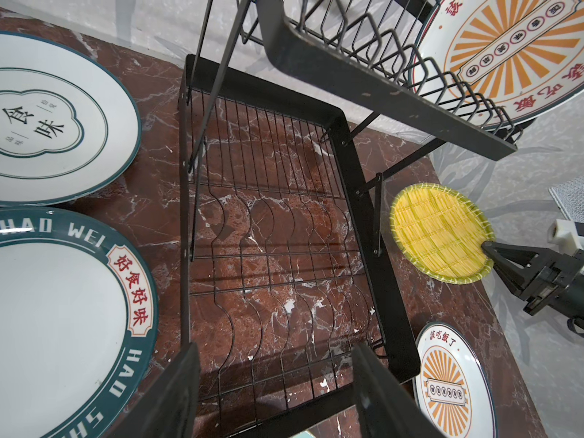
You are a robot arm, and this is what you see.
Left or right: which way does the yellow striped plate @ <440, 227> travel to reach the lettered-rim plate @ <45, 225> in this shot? left
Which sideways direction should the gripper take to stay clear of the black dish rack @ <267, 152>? right
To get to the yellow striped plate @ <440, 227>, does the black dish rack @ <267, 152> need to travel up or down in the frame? down
